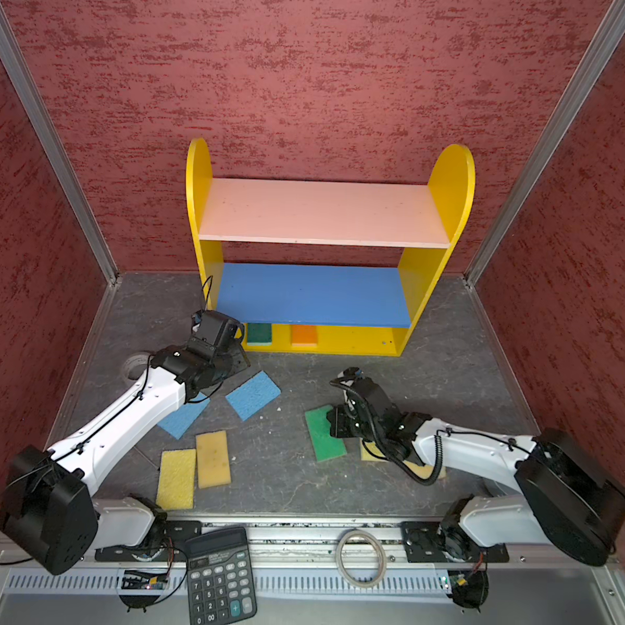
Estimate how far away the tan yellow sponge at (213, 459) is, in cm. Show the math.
True size ≈ 11.6 cm
Edges: (211, 432), (215, 486)
Apparent size = √((215 - 211)² + (486 - 432)²) = 54 px
Focal length ≈ 380 px
Depth = focal length × true size / apparent size = 380 × 11.6 / 54 = 81.6 cm
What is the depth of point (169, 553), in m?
0.732
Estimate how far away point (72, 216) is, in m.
1.056
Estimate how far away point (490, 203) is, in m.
1.072
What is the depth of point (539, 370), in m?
0.965
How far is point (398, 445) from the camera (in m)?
0.642
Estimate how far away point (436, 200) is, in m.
0.821
